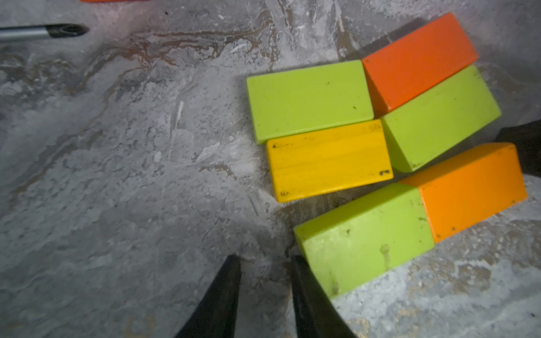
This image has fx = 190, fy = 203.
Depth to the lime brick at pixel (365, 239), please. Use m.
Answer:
Somewhere near 0.082 m.
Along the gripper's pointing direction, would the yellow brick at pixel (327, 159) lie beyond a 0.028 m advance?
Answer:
Nope
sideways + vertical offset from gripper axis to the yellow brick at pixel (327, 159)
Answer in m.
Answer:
You'd move 0.028 m right and 0.048 m up.
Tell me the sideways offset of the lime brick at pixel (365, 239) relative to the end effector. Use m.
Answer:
Maybe 0.043 m right.
